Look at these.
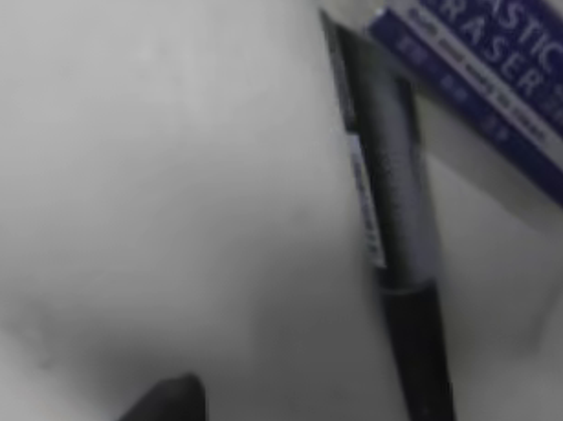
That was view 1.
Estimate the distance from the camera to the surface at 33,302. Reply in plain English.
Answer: As far as I can tell, the surface at 33,302 is 14.6 centimeters from the camera.
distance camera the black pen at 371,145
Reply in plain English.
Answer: The range from the camera to the black pen at 371,145 is 13.0 centimeters.
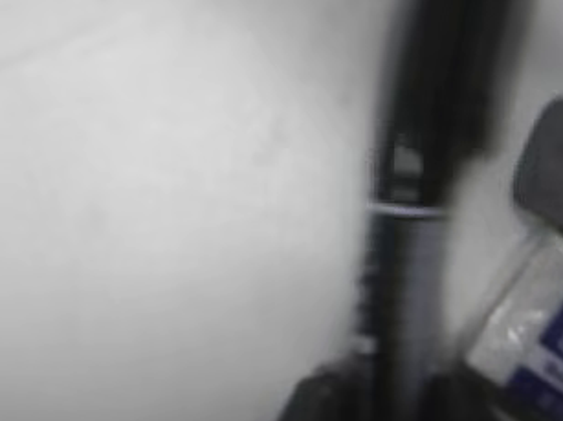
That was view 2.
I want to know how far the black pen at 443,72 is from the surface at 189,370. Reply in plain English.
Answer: The surface at 189,370 lies at a distance from the black pen at 443,72 of about 5.1 centimeters.
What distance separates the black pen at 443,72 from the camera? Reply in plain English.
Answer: Looking through the camera, the black pen at 443,72 is about 10.8 centimeters away.
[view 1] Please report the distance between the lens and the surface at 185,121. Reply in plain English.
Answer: The distance between the lens and the surface at 185,121 is 13.8 centimeters.
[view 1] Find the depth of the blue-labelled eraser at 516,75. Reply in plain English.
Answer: Looking through the camera, the blue-labelled eraser at 516,75 is about 12.0 centimeters away.
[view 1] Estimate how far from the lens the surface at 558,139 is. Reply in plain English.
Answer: The z-distance from the camera to the surface at 558,139 is 12.3 centimeters.
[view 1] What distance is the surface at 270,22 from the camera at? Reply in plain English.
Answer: The camera sees the surface at 270,22 at a depth of 13.3 centimeters.
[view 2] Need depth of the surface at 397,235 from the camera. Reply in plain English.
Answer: The z-distance from the camera to the surface at 397,235 is 11.1 centimeters.
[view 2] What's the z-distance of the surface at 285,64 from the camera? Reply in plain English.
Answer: Looking through the camera, the surface at 285,64 is about 11.2 centimeters away.
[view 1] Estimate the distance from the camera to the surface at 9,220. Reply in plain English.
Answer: The distance between the lens and the surface at 9,220 is 14.3 centimeters.
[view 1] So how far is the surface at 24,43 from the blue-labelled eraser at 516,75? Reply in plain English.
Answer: A string stretched from the surface at 24,43 to the blue-labelled eraser at 516,75 would measure 7.1 centimeters.
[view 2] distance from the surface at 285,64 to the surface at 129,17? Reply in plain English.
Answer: distance from the surface at 285,64 to the surface at 129,17 is roughly 2.0 centimeters
